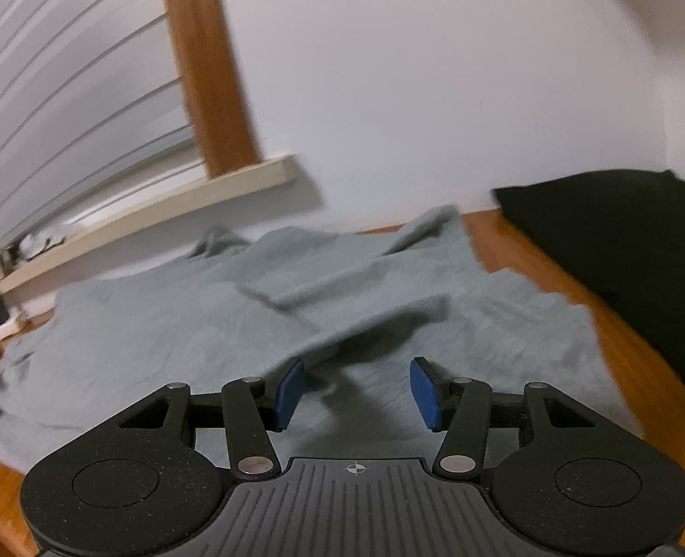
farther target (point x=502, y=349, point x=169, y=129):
point x=169, y=129
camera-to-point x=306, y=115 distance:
37.0 centimetres
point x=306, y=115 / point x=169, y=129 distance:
24.3 centimetres
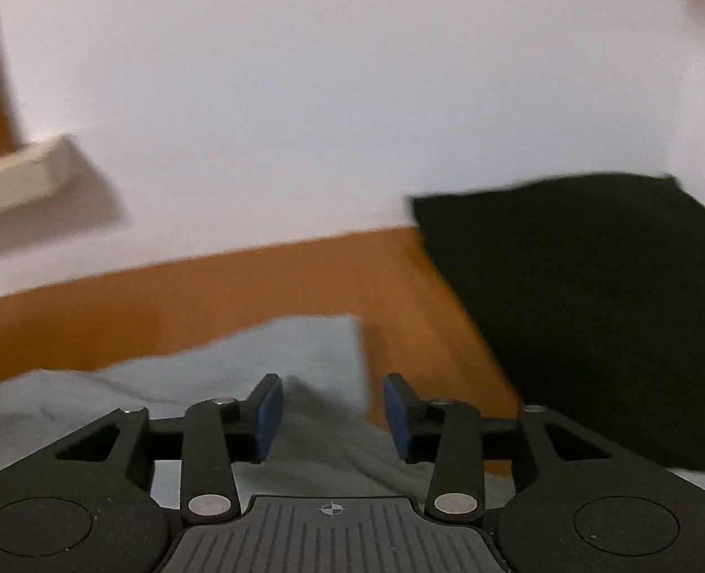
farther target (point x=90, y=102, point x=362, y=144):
point x=362, y=144
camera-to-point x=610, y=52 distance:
26.2 centimetres
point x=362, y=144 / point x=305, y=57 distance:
7.2 centimetres
